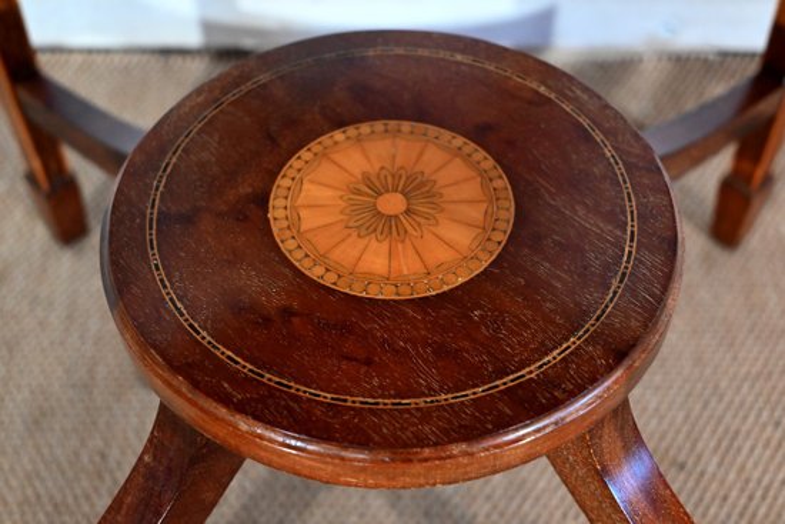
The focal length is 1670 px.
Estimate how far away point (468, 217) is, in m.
0.80
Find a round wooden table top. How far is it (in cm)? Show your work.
Location: (390, 259)
Edges: (103, 259), (677, 259)
Apparent size = 677 - 103 = 574 px
Physical size ~ 26.7 cm
Distance = focal length * physical size / apparent size = 1670 * 26.7 / 574 = 77.7 cm
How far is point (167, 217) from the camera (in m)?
0.79
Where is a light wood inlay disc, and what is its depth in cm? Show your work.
Location: (390, 210)
Edges: (270, 210), (513, 210)
Apparent size = 513 - 270 = 243 px
Physical size ~ 11.6 cm
Distance = focal length * physical size / apparent size = 1670 * 11.6 / 243 = 79.7 cm
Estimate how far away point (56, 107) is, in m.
0.98
